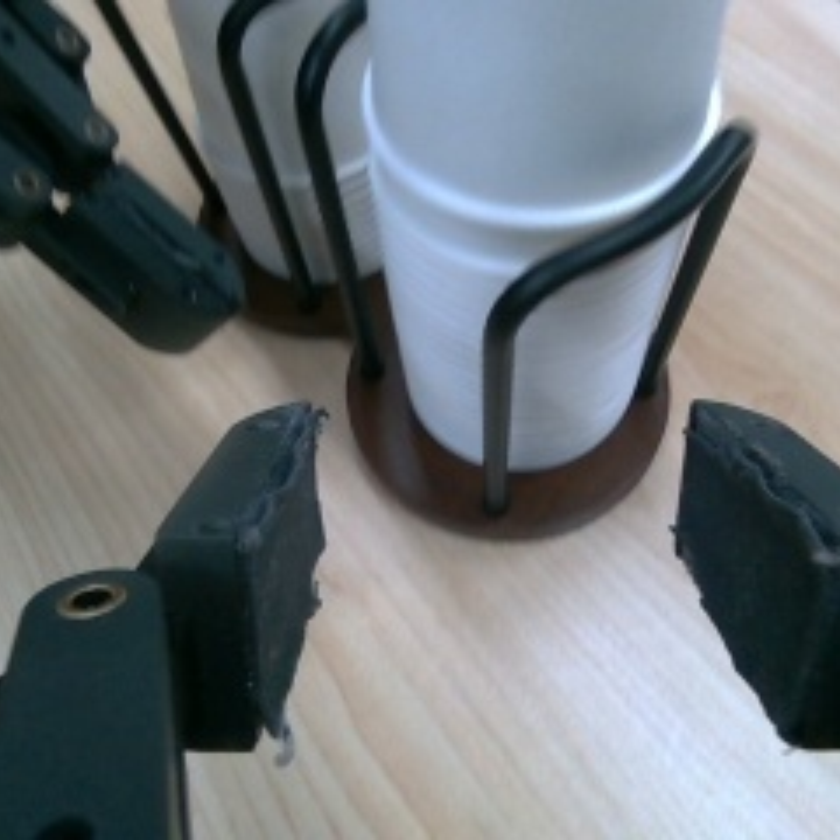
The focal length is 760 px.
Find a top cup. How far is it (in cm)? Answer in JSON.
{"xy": [540, 96], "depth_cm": 12.7}
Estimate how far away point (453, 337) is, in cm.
18.6
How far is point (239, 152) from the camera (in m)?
0.232
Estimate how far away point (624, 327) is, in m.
0.187
